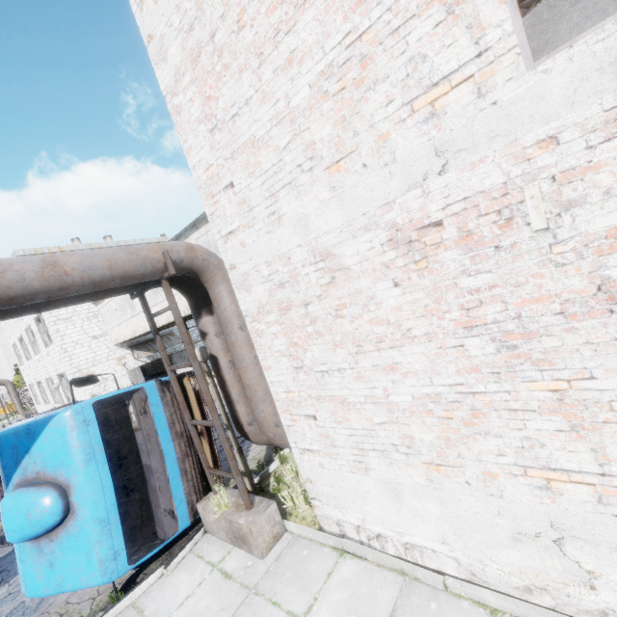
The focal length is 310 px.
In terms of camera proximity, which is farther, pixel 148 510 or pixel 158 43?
pixel 148 510

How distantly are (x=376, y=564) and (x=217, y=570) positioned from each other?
2671 mm

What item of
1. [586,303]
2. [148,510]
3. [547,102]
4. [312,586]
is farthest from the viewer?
[148,510]

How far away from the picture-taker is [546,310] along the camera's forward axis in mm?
2502

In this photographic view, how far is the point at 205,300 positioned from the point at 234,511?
390 cm

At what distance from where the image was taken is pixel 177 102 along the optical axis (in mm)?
4496

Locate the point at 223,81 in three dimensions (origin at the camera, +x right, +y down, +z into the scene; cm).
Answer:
(-108, -286, 389)

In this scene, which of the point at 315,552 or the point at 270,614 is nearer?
the point at 270,614

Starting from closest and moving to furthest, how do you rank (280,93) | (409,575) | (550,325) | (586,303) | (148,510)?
(586,303), (550,325), (280,93), (409,575), (148,510)

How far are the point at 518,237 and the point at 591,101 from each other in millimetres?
936

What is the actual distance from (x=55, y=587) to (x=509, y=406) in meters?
7.05

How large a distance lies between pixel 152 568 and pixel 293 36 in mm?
8321

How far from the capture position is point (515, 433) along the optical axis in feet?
9.48

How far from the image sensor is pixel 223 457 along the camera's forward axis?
9023mm

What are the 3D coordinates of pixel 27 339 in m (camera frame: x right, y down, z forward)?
(-21.76, 2.43, 23.89)

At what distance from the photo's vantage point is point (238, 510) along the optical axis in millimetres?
5379

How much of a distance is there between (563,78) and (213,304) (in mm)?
5341

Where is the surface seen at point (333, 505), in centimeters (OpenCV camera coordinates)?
(38, 304, 476)

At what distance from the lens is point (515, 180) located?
2404mm

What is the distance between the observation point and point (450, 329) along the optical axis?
2996 mm

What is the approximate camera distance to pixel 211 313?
630 centimetres

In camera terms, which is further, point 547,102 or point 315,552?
point 315,552

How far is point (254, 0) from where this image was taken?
3342mm
